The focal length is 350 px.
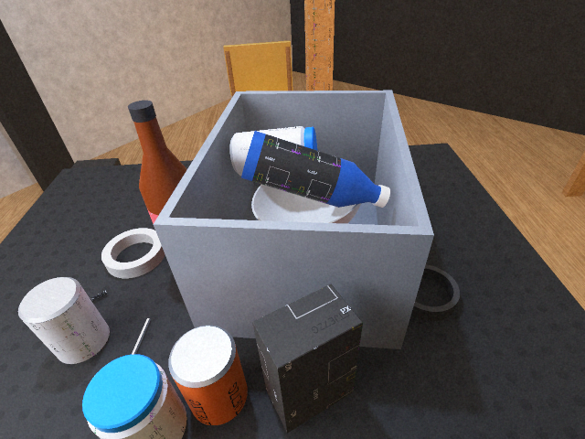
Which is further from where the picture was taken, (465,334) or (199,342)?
(465,334)

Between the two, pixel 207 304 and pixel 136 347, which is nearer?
pixel 207 304

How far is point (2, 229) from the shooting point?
2253 mm

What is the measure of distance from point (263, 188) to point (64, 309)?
330 millimetres

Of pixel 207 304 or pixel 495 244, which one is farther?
pixel 495 244

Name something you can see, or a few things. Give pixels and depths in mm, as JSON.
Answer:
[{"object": "jar", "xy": [133, 401], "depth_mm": 349}, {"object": "bottle", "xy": [309, 173], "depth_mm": 451}, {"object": "can", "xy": [209, 374], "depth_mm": 369}]

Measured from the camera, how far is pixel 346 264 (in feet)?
1.302

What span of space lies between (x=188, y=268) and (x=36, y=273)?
15.93 inches

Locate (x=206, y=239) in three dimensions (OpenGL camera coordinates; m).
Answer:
(-0.097, -0.022, -0.395)

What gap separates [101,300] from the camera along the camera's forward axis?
1.931 ft

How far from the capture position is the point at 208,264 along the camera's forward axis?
42.3 cm

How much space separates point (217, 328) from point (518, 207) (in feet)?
7.625

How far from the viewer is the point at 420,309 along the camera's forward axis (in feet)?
1.706

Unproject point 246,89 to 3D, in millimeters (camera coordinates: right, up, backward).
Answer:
(-310, 874, -2355)

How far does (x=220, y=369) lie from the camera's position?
373 mm

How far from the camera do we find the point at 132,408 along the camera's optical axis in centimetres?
34.4

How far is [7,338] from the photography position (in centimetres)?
54.0

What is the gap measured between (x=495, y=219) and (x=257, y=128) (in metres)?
0.513
